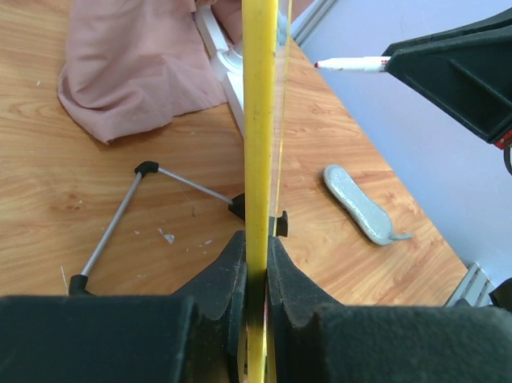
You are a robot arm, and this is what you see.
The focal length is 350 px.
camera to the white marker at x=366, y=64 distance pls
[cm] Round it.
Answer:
It's roughly 22 cm from the lens.
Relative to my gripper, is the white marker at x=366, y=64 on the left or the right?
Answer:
right
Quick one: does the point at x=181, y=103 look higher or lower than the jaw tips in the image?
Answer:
The point at x=181, y=103 is higher in the image.
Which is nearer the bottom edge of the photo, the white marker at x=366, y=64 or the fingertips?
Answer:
The fingertips are closer to the bottom edge than the white marker at x=366, y=64.
